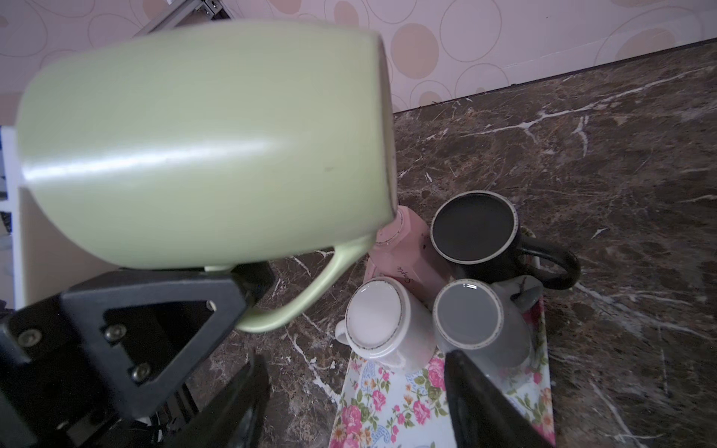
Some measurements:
Lateral offset direction of the mug near 202,142 relative to the TCP: left or right? Answer in JSON.

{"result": "left"}

Robot, how far forward along the gripper's axis is the floral tray near 387,411 from your fingertips (centimetres)? Answer in JSON.

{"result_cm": 10.2}

On which side, left or right, of the fingers is the floral tray near 387,411? Answer in JSON.

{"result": "right"}

What's the range from the camera to the mug near 202,142 (centimetres)? Answer in JSON.

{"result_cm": 6.9}

